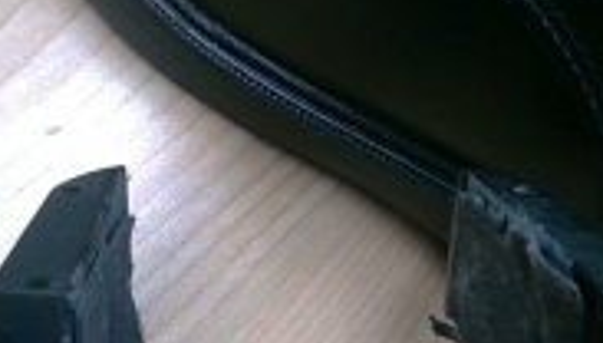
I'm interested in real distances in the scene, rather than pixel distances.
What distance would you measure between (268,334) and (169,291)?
2.0 centimetres

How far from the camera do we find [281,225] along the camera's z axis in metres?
0.14

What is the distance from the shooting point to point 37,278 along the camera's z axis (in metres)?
0.07

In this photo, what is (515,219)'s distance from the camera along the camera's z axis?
9.1cm

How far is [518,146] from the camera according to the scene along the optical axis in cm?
10.2

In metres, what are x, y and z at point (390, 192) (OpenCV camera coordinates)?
(0.017, 0.004, 0.139)

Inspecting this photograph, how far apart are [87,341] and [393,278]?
0.265ft

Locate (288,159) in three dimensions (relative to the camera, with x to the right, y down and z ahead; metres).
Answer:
(-0.003, -0.002, 0.146)

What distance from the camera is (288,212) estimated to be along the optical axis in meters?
0.14

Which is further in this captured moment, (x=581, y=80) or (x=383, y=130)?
(x=383, y=130)

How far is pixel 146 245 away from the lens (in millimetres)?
127

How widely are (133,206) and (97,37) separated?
0.04m

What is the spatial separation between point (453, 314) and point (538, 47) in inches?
1.59

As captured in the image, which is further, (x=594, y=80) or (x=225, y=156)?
(x=225, y=156)

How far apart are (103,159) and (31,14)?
0.110 feet

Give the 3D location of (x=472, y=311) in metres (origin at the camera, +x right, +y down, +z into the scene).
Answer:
(0.023, 0.020, 0.101)

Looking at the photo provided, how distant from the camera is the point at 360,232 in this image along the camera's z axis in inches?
5.74

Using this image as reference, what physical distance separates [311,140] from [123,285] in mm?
55

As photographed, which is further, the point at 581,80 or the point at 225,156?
the point at 225,156

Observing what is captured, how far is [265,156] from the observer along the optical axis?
0.14 metres

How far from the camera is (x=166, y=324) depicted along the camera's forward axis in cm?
12.3
